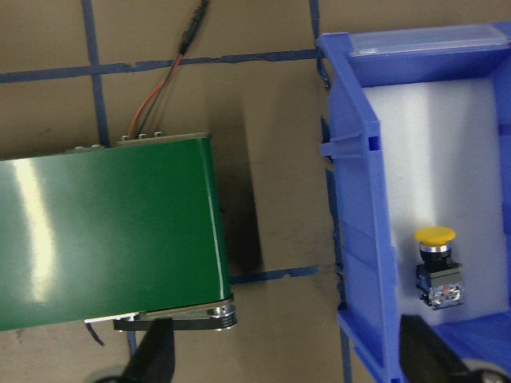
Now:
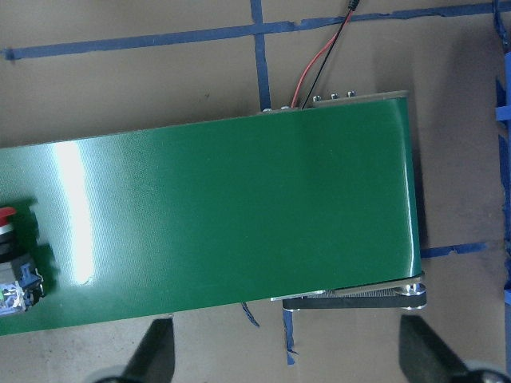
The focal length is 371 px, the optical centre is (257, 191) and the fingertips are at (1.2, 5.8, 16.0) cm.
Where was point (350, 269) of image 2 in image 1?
[160, 293]
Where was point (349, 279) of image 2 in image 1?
[158, 303]
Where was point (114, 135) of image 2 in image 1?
out of view
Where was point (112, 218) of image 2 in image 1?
out of view
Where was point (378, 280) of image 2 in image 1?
[187, 303]
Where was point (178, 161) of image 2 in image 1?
out of view
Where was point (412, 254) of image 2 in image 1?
[220, 279]
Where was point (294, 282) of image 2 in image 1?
[104, 306]
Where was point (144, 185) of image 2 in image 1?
out of view
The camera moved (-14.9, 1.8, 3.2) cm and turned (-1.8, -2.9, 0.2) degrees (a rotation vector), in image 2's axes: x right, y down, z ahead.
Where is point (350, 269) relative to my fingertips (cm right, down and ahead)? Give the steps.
In image 1: (160, 293)
Lens distortion: small
Corrected for the turn = (160, 293) rotated by (1.8, 2.9, -0.2) degrees = (181, 280)
Shift in x = 181 − 350 = -169 px
Pixels from centre = 181 − 257 = -76 px
Depth = (focal length × move right − pixels from centre × move ahead) ÷ shift = (371 × (-14.9) − (-76) × 3.2) ÷ (-169) = (-5527.9 − (-243.2)) ÷ (-169) = -5284.7 ÷ (-169) = 31.3 cm
Right of the camera = (x − centre x) × depth ÷ focal length = (350 − 257) × 31.3 ÷ 371 = 7.8 cm
Down from the camera = (y − centre y) × depth ÷ focal length = (269 − 191) × 31.3 ÷ 371 = 6.6 cm
From the fingertips = (right, down, depth) − fingertips = (7.8, 6.6, 31.3) − (1.2, 5.8, 16.0) = (6.6, 0.8, 15.3) cm
Would closing now pinch that exact spot? no
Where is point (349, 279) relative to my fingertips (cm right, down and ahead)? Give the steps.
In image 1: (158, 303)
Lens distortion: small
Corrected for the turn = (158, 303) rotated by (1.8, 2.9, -0.2) degrees = (179, 289)
Shift in x = 179 − 349 = -170 px
Pixels from centre = 179 − 257 = -78 px
Depth = (focal length × move right − pixels from centre × move ahead) ÷ shift = (371 × (-14.9) − (-78) × 3.2) ÷ (-170) = (-5527.9 − (-249.6)) ÷ (-170) = -5278.3 ÷ (-170) = 31.0 cm
Right of the camera = (x − centre x) × depth ÷ focal length = (349 − 257) × 31.0 ÷ 371 = 7.7 cm
Down from the camera = (y − centre y) × depth ÷ focal length = (279 − 191) × 31.0 ÷ 371 = 7.4 cm
From the fingertips = (right, down, depth) − fingertips = (7.7, 7.4, 31.0) − (1.2, 5.8, 16.0) = (6.5, 1.6, 15.0) cm
Would closing now pinch that exact spot? no
